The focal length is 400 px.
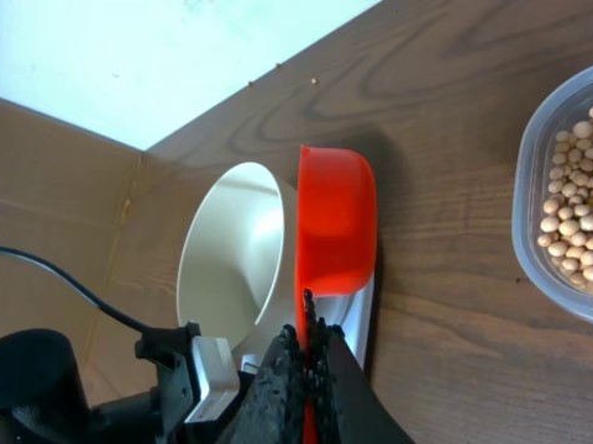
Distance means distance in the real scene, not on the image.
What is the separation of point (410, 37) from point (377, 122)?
0.286 ft

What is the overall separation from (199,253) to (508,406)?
0.289 m

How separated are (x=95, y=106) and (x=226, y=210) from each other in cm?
61.7

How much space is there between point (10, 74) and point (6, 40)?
138mm

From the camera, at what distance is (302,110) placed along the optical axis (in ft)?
1.640

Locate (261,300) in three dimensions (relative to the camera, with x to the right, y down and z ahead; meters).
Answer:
(-0.035, 0.077, 0.395)

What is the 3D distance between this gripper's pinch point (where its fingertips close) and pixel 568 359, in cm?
19.6

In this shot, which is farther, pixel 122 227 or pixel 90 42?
pixel 122 227

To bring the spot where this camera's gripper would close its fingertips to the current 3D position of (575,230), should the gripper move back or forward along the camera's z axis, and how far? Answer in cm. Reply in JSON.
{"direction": "forward", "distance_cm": 7.9}

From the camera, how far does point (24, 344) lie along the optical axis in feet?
0.814

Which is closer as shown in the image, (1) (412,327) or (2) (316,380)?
(2) (316,380)

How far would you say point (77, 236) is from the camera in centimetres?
96.3

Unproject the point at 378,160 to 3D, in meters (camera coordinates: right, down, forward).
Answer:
(0.076, -0.057, 0.371)

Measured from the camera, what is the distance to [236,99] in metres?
0.674

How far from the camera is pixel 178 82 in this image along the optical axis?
0.685 meters

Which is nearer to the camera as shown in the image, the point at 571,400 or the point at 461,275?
the point at 571,400

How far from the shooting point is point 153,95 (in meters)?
0.752

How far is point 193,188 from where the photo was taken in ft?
2.349

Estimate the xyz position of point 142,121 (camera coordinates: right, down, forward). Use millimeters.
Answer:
(-339, -222, 879)

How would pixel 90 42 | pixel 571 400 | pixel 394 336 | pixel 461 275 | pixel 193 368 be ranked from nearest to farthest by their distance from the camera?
pixel 571 400 < pixel 193 368 < pixel 461 275 < pixel 394 336 < pixel 90 42

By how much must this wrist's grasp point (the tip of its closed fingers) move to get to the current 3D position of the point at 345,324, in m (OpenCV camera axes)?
(0.039, 0.047, 0.222)

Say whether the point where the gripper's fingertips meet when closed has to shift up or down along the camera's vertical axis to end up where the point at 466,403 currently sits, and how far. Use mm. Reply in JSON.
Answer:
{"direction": "down", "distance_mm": 81}

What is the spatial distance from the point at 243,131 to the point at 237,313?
0.323 metres

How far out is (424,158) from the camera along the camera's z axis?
1.085 feet

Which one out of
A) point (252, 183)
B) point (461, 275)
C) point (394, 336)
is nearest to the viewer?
point (461, 275)

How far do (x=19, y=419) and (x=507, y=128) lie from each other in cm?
35.4

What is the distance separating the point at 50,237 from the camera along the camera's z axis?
929 mm
